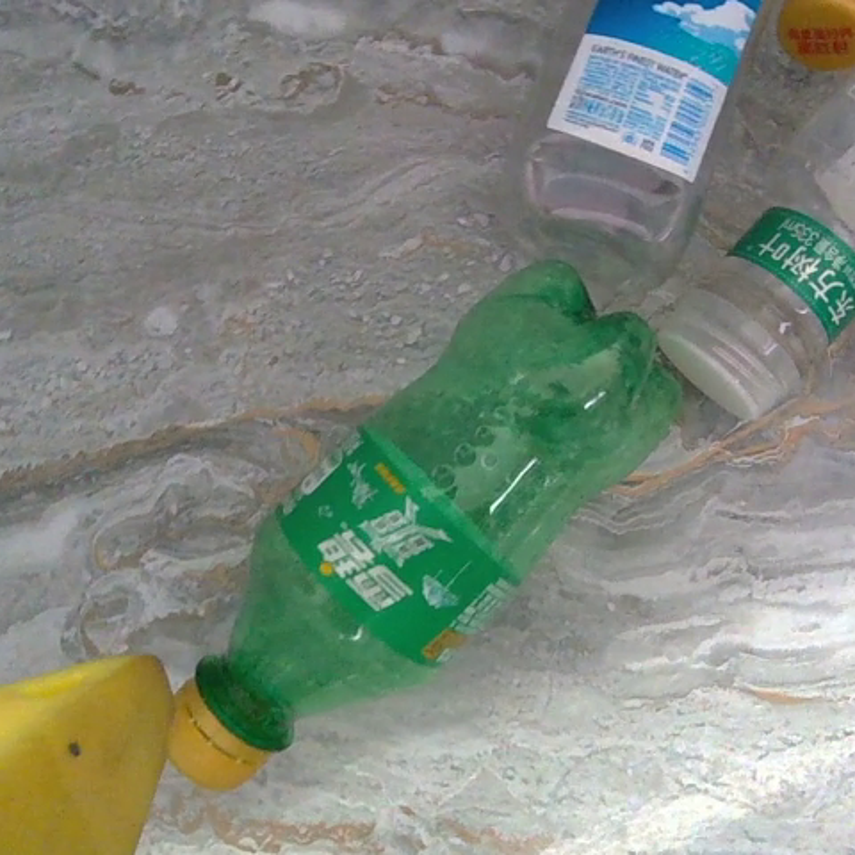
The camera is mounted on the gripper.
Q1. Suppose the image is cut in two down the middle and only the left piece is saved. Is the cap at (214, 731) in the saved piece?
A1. yes

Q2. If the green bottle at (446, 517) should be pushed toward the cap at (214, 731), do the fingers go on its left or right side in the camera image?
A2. right

